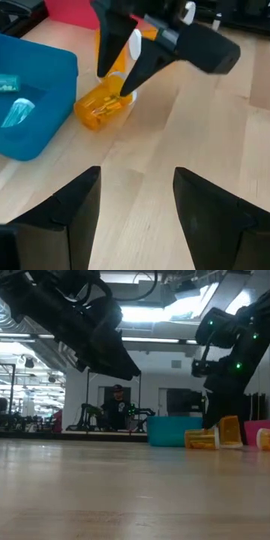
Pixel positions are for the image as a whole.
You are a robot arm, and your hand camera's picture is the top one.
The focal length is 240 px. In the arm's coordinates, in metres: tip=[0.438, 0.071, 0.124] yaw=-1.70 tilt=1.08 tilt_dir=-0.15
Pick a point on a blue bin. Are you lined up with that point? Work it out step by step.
Blue bin: at (40, 127)
Going straight down, the gripper lands at: (122, 261)
Offset right in the image: about -0.085 m
Offset up in the image: about 0.114 m
Image right, in the arm's axes = (cos(yaw), sin(yaw)) = (cos(-1.70), sin(-1.70)) = (-0.129, -0.992)
Image up, in the arm's axes = (-sin(yaw), cos(yaw)) = (0.992, -0.129)
Move = offset right * image right + offset up * image up = -0.085 * (-0.129, -0.992) + 0.114 * (0.992, -0.129) = (0.124, 0.070) m
Target = tip + move = (0.438, 0.071) + (0.124, 0.070) = (0.562, 0.141) m
Length of the move = sqrt(0.124^2 + 0.070^2) = 0.142 m
Lined up (within 0.02 m)? 0.142 >= 0.02, so no
